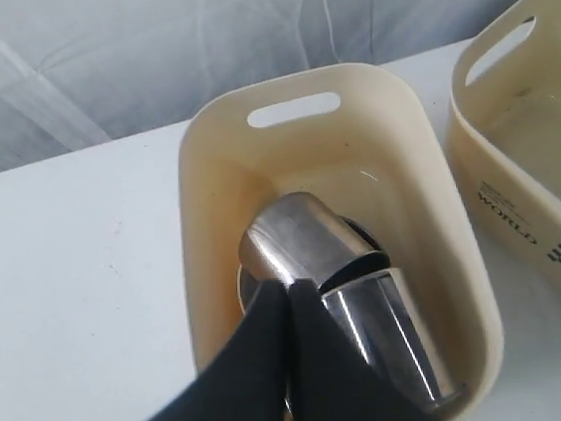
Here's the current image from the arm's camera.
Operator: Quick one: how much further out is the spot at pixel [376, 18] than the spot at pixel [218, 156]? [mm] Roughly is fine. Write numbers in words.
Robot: one hundred fifty-one millimetres
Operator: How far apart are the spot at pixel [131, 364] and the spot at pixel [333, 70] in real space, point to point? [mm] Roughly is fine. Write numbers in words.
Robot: three hundred twelve millimetres
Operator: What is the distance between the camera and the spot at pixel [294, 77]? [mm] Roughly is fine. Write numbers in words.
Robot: three hundred fifty-nine millimetres
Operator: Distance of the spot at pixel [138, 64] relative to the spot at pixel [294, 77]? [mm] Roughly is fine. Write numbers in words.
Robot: two hundred seventy-one millimetres
